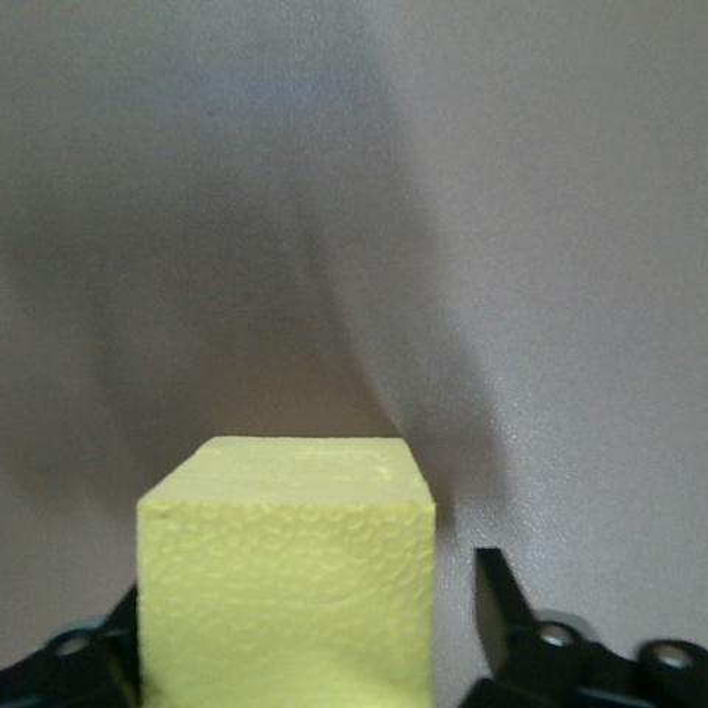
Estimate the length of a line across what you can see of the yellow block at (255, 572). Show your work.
Real size ≈ 5.4 cm
Opposite edges: (137, 572), (432, 572)
Apparent size = 432 − 137 = 295 px
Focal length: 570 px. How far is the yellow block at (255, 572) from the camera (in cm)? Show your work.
Distance from the camera = focal length × real size / apparent size = 570 × 5.4 / 295 = 10.4 cm
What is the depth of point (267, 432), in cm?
17.1
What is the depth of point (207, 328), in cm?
16.9
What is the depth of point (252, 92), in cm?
16.4
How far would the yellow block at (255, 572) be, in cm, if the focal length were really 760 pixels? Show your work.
Distance from the camera = focal length × real size / apparent size = 760 × 5.4 / 295 = 13.9 cm
